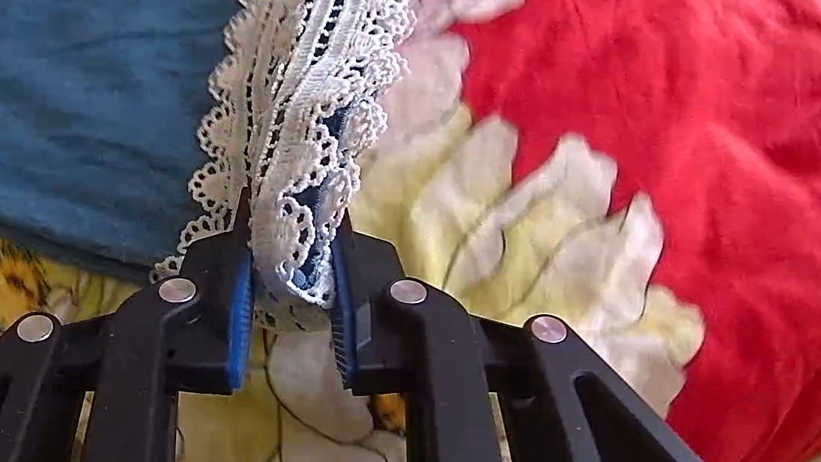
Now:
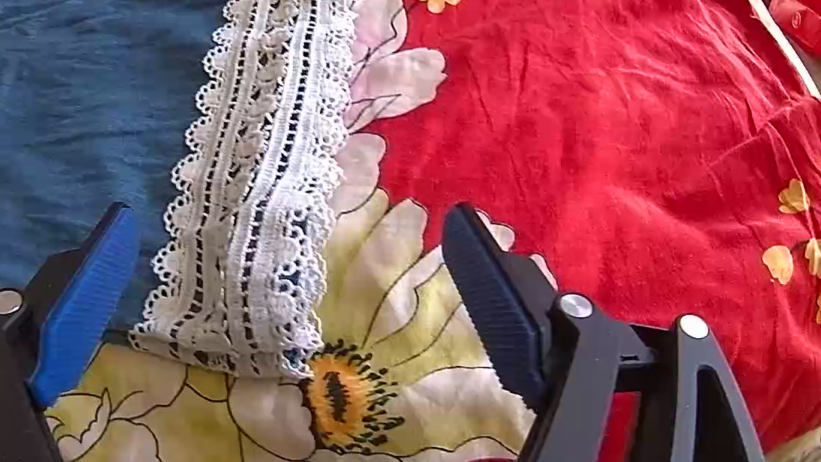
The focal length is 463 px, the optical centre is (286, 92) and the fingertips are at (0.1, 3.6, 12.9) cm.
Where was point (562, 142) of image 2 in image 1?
[665, 67]
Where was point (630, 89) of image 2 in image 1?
[727, 18]
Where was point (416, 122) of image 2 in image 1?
[502, 29]
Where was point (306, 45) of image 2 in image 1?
out of view
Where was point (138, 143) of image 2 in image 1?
[171, 47]
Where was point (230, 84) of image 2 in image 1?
out of view
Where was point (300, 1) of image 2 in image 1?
out of view
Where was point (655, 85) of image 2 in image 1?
[750, 17]
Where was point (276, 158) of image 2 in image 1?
[314, 40]
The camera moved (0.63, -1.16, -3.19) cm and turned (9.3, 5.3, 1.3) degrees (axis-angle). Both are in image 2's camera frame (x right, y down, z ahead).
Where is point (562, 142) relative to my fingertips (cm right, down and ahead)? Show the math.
Same point in image 1: (665, 67)
Lens distortion: too large to triangulate
Depth by eye ≈ 16.2 cm
Right of the camera ≈ 11.2 cm
Down from the camera ≈ 2.0 cm
Offset = (right, down, depth) - fingertips = (11.2, 2.0, 16.2) - (0.1, 3.6, 12.9) = (11.1, -1.6, 3.3) cm
Is that point where the fingertips would close? no
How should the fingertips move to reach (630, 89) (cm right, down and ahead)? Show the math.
Same point in image 1: (727, 18)
Lens distortion: too large to triangulate
Depth by eye ≈ 17.2 cm
Right of the camera ≈ 16.0 cm
Down from the camera ≈ -0.1 cm
Offset = (right, down, depth) - fingertips = (16.0, -0.1, 17.2) - (0.1, 3.6, 12.9) = (15.9, -3.7, 4.3) cm
Is that point where the fingertips would close? no
